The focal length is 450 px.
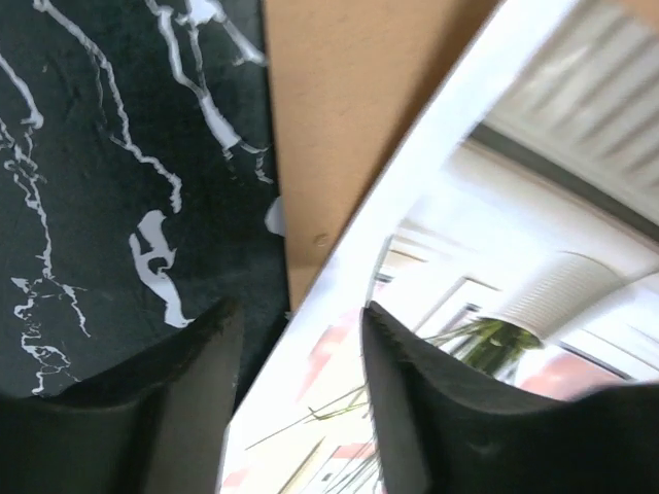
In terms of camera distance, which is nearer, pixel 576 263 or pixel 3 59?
pixel 3 59

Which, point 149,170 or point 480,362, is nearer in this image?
point 149,170

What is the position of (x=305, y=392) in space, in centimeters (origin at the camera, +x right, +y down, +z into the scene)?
(-1.2, 6.9, 21.1)

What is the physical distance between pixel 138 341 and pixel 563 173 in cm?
16.1

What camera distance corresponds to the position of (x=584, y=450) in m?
0.038

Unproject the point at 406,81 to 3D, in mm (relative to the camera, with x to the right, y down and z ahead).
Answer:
(23, -49, 133)

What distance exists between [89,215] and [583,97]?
15.1cm

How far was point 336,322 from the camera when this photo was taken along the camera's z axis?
0.615 ft

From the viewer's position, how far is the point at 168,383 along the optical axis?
7.5 cm

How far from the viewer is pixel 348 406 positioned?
22.8 centimetres

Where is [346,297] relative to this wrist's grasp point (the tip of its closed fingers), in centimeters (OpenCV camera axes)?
(1.7, 0.1, 3.1)

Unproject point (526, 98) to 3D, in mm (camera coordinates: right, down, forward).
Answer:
(57, -43, 132)

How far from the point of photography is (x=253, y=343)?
0.185m

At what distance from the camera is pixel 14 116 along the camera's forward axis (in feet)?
0.356

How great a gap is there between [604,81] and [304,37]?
90mm

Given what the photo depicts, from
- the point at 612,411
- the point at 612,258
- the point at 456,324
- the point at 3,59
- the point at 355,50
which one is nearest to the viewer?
the point at 612,411

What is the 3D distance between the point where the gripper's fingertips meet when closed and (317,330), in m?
0.042

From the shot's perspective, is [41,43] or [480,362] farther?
[480,362]

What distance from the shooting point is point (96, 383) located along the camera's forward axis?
0.247 feet

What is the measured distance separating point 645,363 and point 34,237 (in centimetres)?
25.5

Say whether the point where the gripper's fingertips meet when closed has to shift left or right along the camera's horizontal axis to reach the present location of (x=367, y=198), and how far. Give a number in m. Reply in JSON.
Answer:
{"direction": "right", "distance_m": 0.023}

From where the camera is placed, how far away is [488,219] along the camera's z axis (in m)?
0.161

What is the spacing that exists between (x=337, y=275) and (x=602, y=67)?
10.6 cm

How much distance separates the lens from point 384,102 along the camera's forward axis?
0.135 m

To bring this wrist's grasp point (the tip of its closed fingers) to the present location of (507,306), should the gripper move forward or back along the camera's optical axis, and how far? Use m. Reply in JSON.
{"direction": "forward", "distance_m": 0.044}

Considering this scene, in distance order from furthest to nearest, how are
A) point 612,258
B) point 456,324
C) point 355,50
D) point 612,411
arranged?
1. point 456,324
2. point 612,258
3. point 355,50
4. point 612,411
